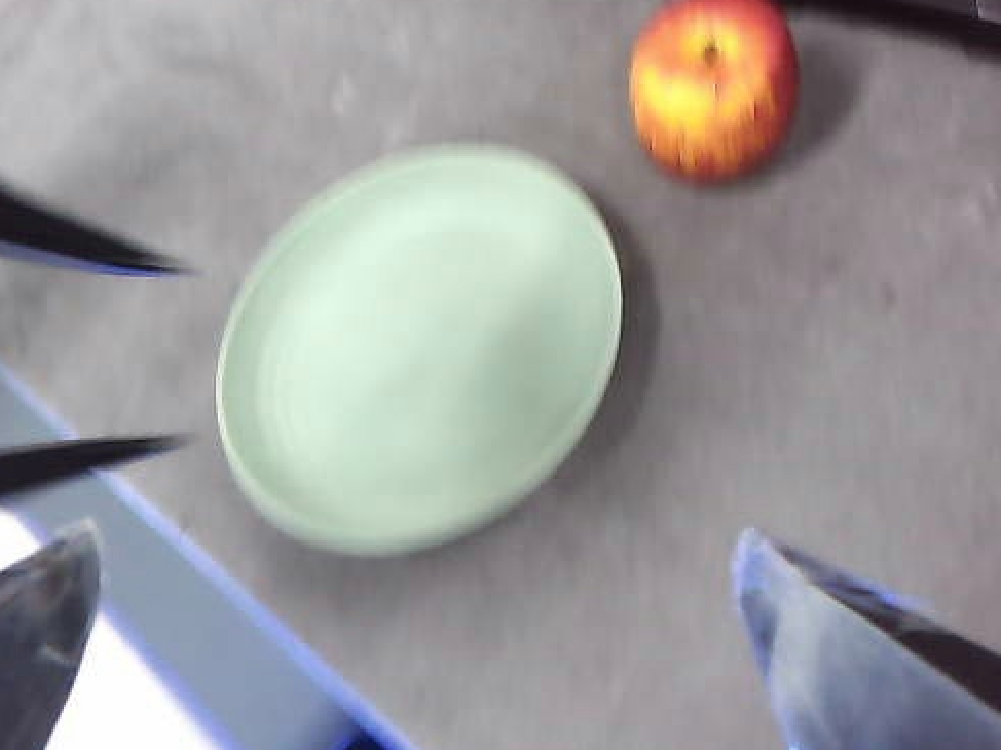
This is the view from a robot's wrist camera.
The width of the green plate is two hundred six millimetres.
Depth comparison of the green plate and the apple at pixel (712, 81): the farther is the green plate.
